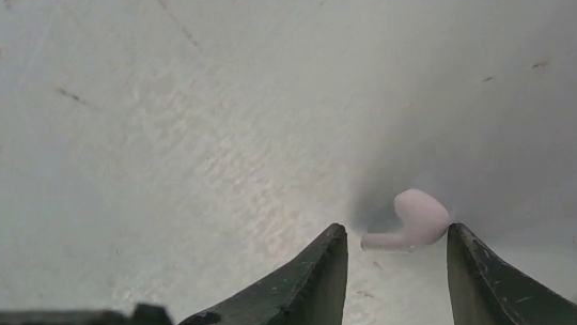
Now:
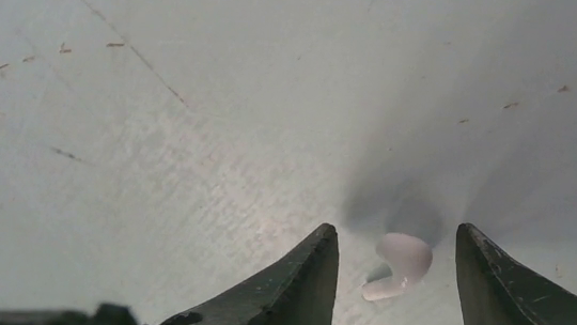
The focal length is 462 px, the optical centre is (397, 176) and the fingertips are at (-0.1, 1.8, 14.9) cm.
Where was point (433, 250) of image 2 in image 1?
[448, 213]
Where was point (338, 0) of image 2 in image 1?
out of view
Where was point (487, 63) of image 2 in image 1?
[519, 18]
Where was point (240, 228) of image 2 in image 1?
[248, 182]
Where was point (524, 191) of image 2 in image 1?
[545, 156]
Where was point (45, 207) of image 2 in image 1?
[45, 152]
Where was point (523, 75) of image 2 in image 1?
[554, 32]
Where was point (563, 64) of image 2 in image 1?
out of view
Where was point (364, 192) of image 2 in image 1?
[379, 150]
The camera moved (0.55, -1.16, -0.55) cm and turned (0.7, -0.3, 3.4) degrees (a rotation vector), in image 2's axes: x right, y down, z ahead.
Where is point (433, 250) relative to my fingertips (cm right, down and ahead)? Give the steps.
In image 1: (448, 213)
Lens distortion: small
With the camera's turn undone = (448, 213) rotated by (-0.7, 0.3, -3.4) degrees = (453, 216)
Disparity in y = 216 - 250 = -34 px
Pixels from centre = 216 - 176 = 40 px
Depth = (focal length × move down - pixels from centre × move ahead) / disparity = (462 × (-1.16) - 40 × (-0.55)) / (-34) = (-535.92 - (-22)) / (-34) = -513.92 / (-34) = 15.1 cm
Right of the camera = (x - centre x) × depth / focal length = (433 - 397) × 15.1 / 462 = 1.2 cm
Down from the camera = (y - centre y) × depth / focal length = (250 - 176) × 15.1 / 462 = 2.4 cm
From the fingertips = (right, down, depth) - fingertips = (1.2, 2.4, 15.1) - (-0.1, 1.8, 14.9) = (1.3, 0.6, 0.2) cm
If I closed now, would that point be between the fingertips? yes
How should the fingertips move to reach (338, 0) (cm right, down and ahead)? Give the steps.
In image 1: out of view, so can't triangulate
Depth by eye ≈ 13.4 cm
Right of the camera = (x - centre x) × depth / focal length = (338 - 397) × 13.4 / 462 = -1.7 cm
Down from the camera = (y - centre y) × depth / focal length = (0 - 176) × 13.4 / 462 = -5.1 cm
From the fingertips = (right, down, depth) - fingertips = (-1.7, -5.1, 13.4) - (-0.1, 1.8, 14.9) = (-1.6, -6.9, -1.5) cm
If I closed now, would that point be between the fingertips? no
